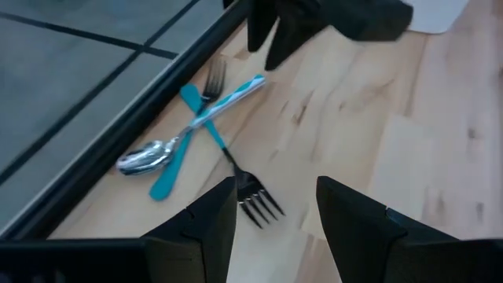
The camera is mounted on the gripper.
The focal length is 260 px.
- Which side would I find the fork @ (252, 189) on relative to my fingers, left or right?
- left
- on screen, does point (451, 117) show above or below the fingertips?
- above
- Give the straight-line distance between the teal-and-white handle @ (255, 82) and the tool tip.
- 19.7 cm
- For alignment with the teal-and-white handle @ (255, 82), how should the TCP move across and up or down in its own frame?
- 0.9 cm left / 2.2 cm up
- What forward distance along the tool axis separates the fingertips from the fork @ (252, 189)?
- 9.8 cm
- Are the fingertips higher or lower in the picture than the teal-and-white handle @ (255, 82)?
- lower
